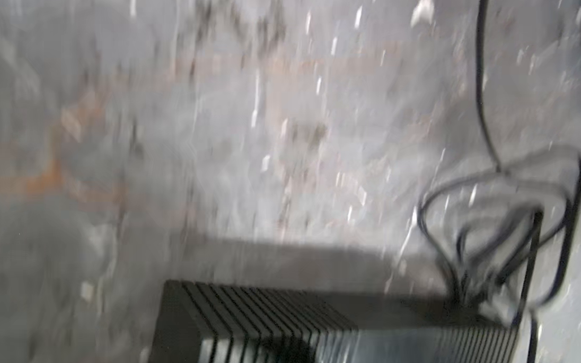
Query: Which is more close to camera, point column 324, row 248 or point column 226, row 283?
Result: Point column 226, row 283 is nearer the lens.
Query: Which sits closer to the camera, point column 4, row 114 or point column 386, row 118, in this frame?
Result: Point column 4, row 114 is nearer.
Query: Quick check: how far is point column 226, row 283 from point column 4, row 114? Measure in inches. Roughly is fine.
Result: That's roughly 3 inches.
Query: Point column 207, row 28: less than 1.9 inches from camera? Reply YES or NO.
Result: NO.
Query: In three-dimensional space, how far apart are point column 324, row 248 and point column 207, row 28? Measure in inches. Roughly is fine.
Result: Around 3 inches.
